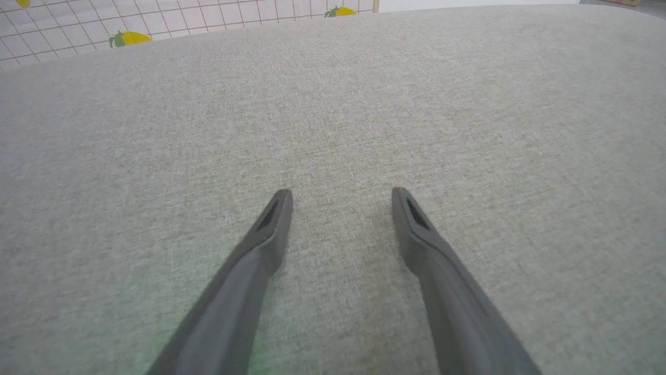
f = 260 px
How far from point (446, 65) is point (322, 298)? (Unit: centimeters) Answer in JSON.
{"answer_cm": 18.4}
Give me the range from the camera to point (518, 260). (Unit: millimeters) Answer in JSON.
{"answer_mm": 93}
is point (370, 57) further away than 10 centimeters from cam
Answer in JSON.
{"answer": true}
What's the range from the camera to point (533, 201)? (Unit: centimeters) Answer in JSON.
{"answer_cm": 10.9}
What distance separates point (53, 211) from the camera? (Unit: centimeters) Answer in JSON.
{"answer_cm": 10.7}
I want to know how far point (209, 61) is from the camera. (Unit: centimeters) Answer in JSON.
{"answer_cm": 20.1}
